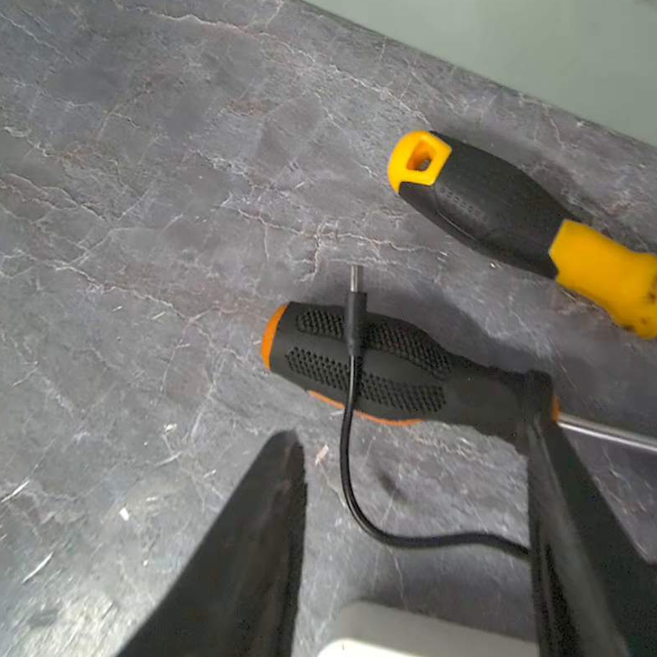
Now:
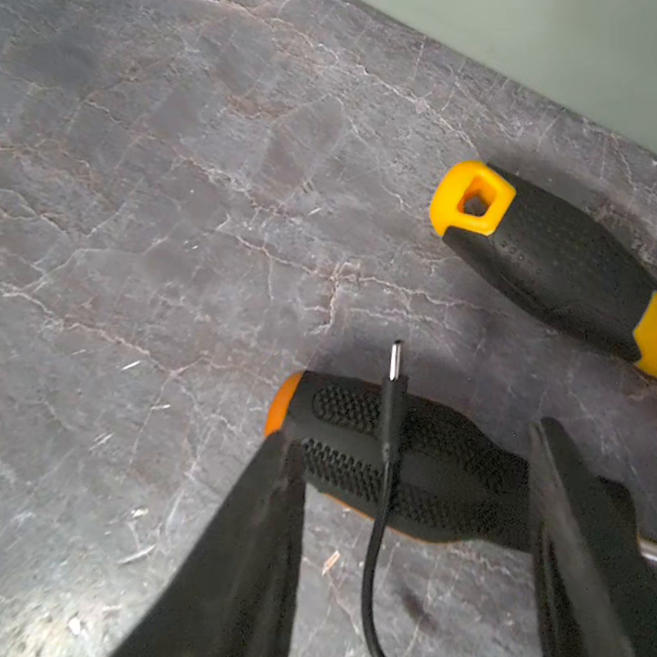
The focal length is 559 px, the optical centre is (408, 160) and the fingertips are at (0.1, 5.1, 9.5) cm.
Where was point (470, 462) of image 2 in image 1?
[422, 358]
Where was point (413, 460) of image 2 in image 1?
[373, 355]
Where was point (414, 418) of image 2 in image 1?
[373, 323]
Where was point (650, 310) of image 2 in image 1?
[561, 233]
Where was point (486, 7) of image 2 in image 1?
[422, 8]
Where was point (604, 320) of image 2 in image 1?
[524, 243]
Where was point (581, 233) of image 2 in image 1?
[503, 177]
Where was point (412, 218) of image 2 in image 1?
[379, 184]
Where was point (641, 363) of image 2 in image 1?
[560, 278]
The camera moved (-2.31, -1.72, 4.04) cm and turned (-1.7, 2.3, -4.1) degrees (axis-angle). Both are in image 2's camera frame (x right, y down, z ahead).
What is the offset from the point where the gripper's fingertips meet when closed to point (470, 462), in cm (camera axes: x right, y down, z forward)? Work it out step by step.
Match in image 1: (422, 358)
Lens distortion: small
Without the rotation = (422, 358) rotated by (1.7, -2.3, 4.1) degrees = (386, 339)
Disparity in y = 339 - 462 = -123 px
Pixels from centre = 339 - 160 = 179 px
Depth = (focal length * move down - pixels from centre * move ahead) / disparity = (559 * (-1.72) - 179 * 4.04) / (-123) = (-961.48 - 723.16) / (-123) = -1684.64 / (-123) = 13.7 cm
Right of the camera ≈ 1.5 cm
Down from the camera ≈ 6.9 cm
Offset = (right, down, depth) - fingertips = (1.5, 6.9, 13.7) - (0.1, 5.1, 9.5) = (1.4, 1.8, 4.2) cm
If I closed now, would that point be between the fingertips? no
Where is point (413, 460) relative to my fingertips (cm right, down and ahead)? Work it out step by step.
Match in image 1: (373, 355)
Lens distortion: small
Without the rotation = (373, 355) rotated by (1.7, -2.3, 4.1) degrees = (338, 334)
Disparity in y = 334 - 460 = -126 px
Pixels from centre = 334 - 160 = 174 px
Depth = (focal length * move down - pixels from centre * move ahead) / disparity = (559 * (-1.72) - 174 * 4.04) / (-126) = (-961.48 - 702.96) / (-126) = -1664.44 / (-126) = 13.2 cm
Right of the camera ≈ 0.1 cm
Down from the camera ≈ 6.6 cm
Offset = (right, down, depth) - fingertips = (0.1, 6.6, 13.2) - (0.1, 5.1, 9.5) = (0.0, 1.5, 3.7) cm
If I closed now, would that point be between the fingertips? no
